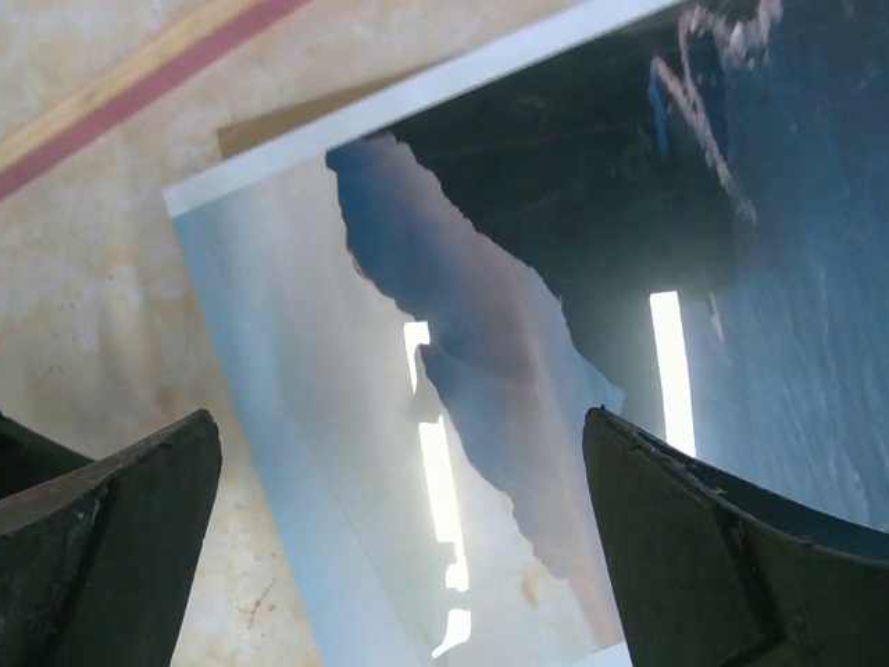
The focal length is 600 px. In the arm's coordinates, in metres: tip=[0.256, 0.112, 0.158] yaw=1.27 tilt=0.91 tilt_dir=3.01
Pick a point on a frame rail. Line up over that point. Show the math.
Frame rail: at (64, 132)
Going straight down, the gripper lands at: (465, 388)
Offset right in the picture ≈ -0.204 m
Offset up in the picture ≈ 0.127 m
Picture right, in the arm's axes = (cos(yaw), sin(yaw)) = (cos(1.27), sin(1.27)) = (0.296, 0.955)
Picture up, in the arm's axes = (-sin(yaw), cos(yaw)) = (-0.955, 0.296)
Move = offset right * picture right + offset up * picture up = -0.204 * (0.296, 0.955) + 0.127 * (-0.955, 0.296) = (-0.182, -0.157) m
Target = tip + move = (0.256, 0.112) + (-0.182, -0.157) = (0.074, -0.045) m
Distance to move = sqrt((-0.182)^2 + (-0.157)^2) = 0.240 m
Lined up to begin with (within 0.02 m)? 0.240 >= 0.02, so no
